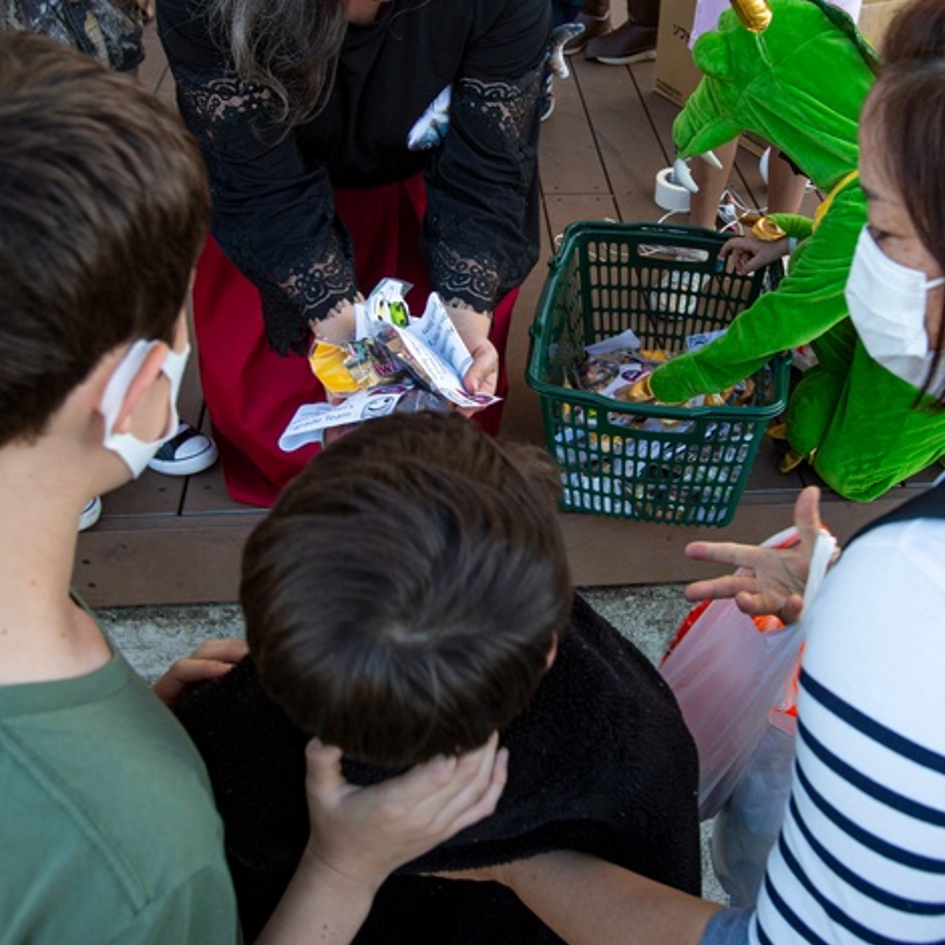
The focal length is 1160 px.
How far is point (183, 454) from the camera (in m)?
2.424
